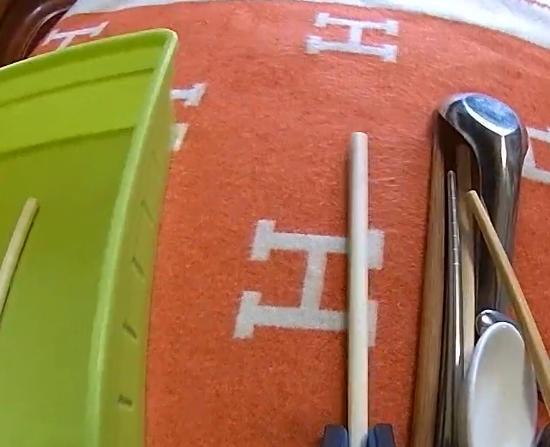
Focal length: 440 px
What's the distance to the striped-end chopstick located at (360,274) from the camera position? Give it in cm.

14.4 cm from the camera.

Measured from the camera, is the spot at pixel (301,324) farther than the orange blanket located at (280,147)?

No.

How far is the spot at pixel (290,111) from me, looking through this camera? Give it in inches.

The spot at pixel (290,111) sits about 7.5 in away.

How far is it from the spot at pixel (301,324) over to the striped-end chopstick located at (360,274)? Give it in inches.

About 1.0 in apart.

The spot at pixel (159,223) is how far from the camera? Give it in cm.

The camera is 16.2 cm from the spot at pixel (159,223).

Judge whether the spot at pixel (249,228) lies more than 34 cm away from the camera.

No.

